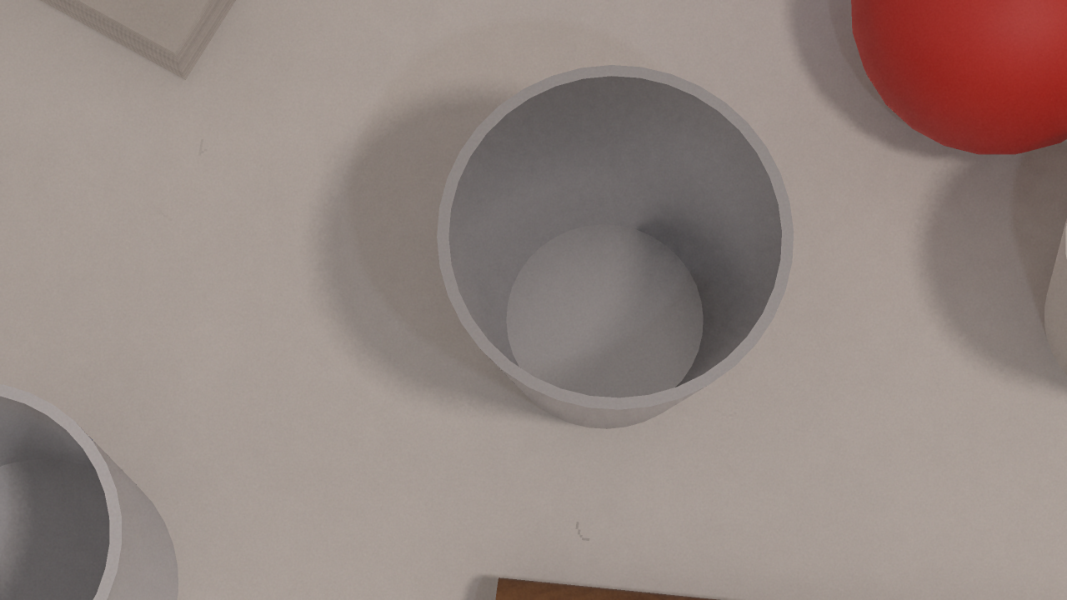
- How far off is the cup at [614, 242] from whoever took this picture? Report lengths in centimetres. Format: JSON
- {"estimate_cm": 72.0}
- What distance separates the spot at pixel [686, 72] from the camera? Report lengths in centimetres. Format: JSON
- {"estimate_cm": 73.7}
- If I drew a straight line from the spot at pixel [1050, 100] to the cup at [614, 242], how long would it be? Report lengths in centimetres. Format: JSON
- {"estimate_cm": 13.3}
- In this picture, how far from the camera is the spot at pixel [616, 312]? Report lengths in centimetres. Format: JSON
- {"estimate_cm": 71.5}
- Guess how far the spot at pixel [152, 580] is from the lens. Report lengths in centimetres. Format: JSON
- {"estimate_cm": 65.4}
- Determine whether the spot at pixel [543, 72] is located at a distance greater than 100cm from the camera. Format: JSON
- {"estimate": false}
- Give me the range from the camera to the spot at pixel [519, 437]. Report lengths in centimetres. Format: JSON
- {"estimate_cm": 71.1}
